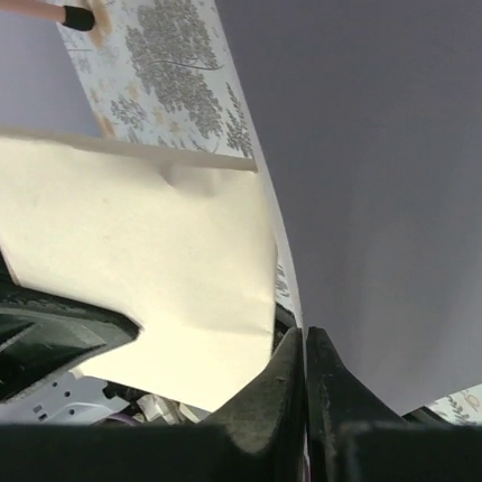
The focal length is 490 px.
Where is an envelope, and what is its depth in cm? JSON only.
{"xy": [132, 226], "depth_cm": 15.1}
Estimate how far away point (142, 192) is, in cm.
14.3
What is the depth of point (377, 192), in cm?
14.1
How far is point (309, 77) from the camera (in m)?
0.115
